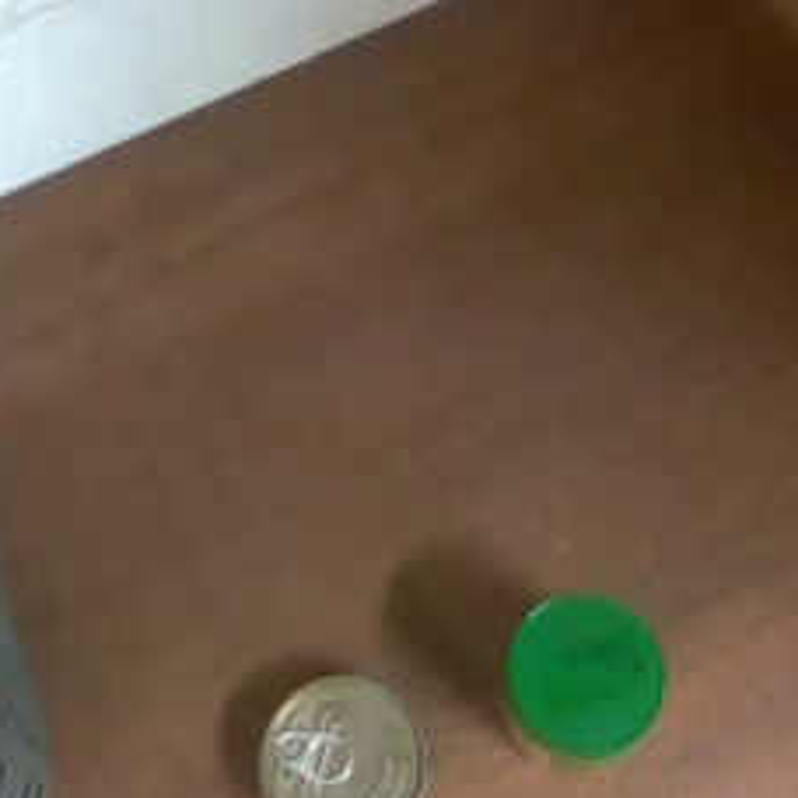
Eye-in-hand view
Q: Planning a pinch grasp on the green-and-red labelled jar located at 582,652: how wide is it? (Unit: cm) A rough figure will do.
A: 7 cm wide.
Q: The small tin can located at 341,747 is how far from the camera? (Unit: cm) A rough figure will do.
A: Estimated at 52 cm.
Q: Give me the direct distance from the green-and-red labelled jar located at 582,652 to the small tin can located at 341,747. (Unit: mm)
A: Around 123 mm, point to point.
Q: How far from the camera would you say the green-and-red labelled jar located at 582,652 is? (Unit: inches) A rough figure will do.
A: I'd say 19 in.
